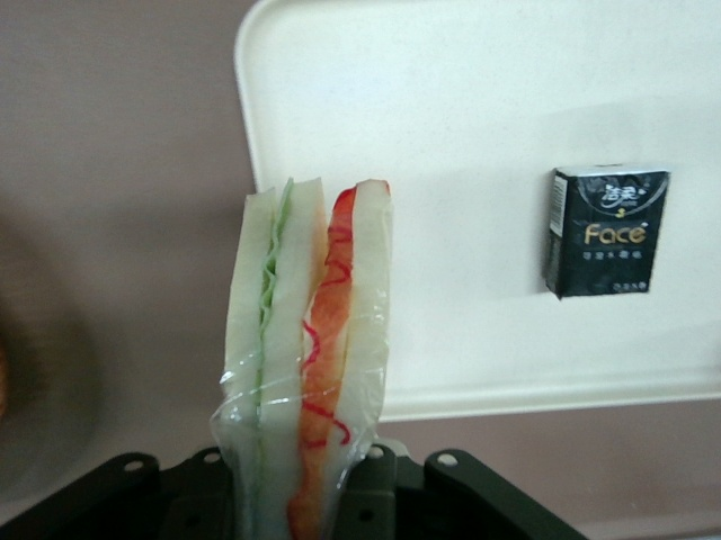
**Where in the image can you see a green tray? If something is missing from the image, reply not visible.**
not visible

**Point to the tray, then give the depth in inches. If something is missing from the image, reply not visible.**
452,101, 9.5 inches

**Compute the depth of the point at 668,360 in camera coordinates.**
The z-distance from the camera to the point at 668,360 is 11.9 inches.

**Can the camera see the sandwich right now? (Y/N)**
Y

